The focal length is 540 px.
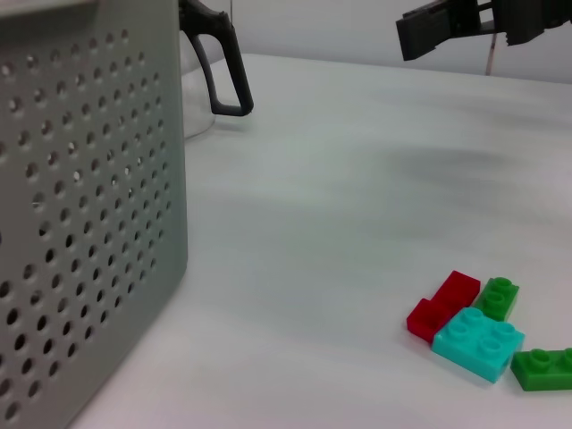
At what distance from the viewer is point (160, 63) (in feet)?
0.77

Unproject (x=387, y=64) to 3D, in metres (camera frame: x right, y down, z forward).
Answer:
(0.157, -0.226, 0.804)

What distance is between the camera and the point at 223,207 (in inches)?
15.44

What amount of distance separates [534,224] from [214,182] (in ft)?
0.77

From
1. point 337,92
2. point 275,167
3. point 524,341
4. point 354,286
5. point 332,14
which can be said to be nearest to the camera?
point 524,341

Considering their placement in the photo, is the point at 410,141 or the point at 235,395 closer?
the point at 235,395

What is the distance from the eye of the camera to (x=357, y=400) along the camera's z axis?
0.771 feet

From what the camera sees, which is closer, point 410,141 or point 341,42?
point 410,141

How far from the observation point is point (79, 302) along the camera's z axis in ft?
0.66

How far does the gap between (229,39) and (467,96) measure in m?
0.32

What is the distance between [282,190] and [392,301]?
0.15 meters

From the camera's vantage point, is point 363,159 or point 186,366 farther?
point 363,159

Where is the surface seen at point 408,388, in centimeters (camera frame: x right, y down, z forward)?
(5.7, 7.5, 24.2)

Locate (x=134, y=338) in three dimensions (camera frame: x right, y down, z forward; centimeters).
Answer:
(-6.7, 5.5, 25.1)

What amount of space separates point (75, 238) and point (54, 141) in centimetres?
3.6

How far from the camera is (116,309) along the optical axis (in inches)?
8.98

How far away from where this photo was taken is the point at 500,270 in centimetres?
32.6

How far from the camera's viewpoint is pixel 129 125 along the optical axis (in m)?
0.22

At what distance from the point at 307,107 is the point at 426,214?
0.861ft

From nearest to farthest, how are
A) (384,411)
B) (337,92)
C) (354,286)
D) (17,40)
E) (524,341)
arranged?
(17,40) < (384,411) < (524,341) < (354,286) < (337,92)

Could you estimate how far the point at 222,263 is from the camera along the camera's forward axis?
328 millimetres

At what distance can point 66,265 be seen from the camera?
191mm

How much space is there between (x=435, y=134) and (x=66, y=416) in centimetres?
43.3
